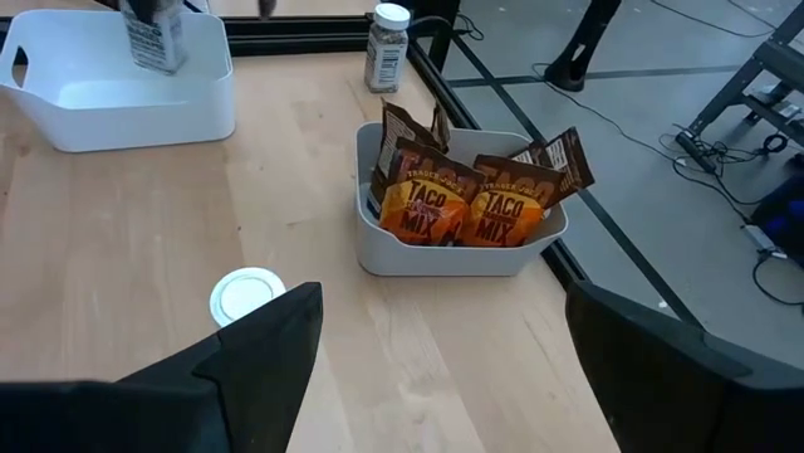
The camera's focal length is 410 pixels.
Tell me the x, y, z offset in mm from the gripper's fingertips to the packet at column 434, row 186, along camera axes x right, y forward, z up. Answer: (15, 244, 55)
